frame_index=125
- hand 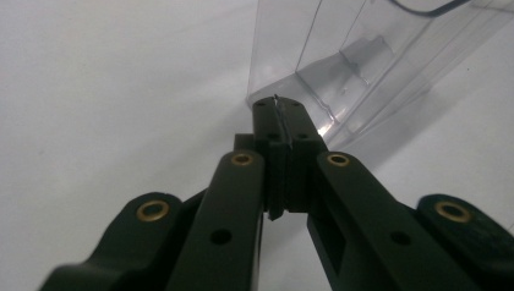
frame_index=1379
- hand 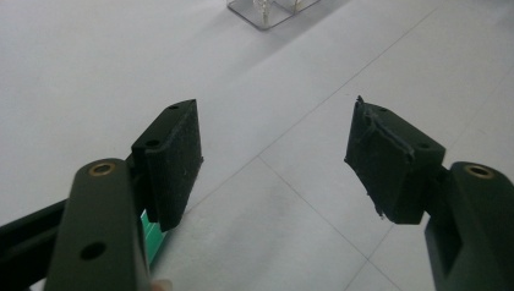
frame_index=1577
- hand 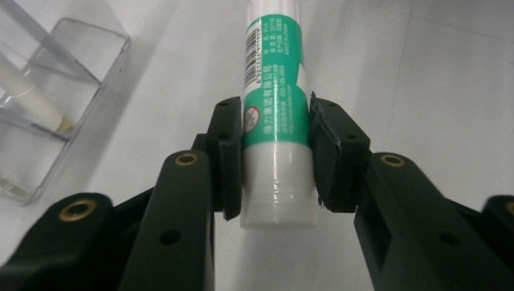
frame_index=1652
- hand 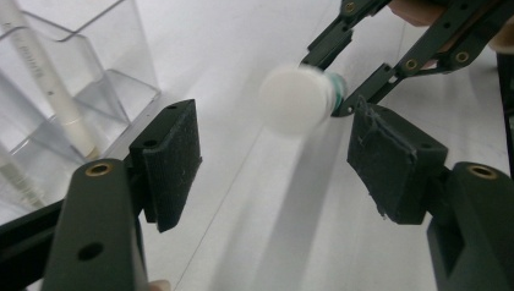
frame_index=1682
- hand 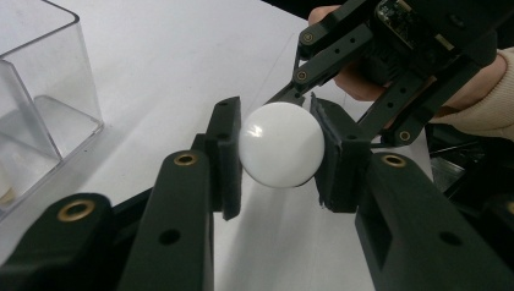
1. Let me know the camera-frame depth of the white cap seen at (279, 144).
3.6 inches
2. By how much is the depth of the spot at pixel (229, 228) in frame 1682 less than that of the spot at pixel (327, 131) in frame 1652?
1.6 inches
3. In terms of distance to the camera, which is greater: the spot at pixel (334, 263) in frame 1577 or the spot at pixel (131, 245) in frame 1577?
the spot at pixel (334, 263) in frame 1577
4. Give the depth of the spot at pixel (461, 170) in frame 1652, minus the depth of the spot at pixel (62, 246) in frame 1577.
0.9 inches
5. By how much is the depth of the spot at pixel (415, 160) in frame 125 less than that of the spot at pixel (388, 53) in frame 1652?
4.9 inches
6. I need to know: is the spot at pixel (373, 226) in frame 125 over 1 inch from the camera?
yes
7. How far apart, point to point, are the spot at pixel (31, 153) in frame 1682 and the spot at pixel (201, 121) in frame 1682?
4.6 inches
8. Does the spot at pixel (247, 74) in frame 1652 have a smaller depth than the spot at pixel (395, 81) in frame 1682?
no
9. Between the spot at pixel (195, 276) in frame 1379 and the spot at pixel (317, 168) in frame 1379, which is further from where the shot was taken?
the spot at pixel (317, 168) in frame 1379
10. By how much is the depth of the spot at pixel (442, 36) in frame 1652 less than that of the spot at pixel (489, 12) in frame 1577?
2.2 inches
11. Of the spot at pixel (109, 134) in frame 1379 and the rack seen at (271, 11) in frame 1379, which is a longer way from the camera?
the rack seen at (271, 11) in frame 1379
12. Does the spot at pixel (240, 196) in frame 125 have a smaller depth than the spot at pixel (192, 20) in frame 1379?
yes
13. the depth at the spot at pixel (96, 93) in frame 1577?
6.8 inches
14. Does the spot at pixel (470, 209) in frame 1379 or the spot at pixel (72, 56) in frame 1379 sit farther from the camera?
the spot at pixel (72, 56) in frame 1379
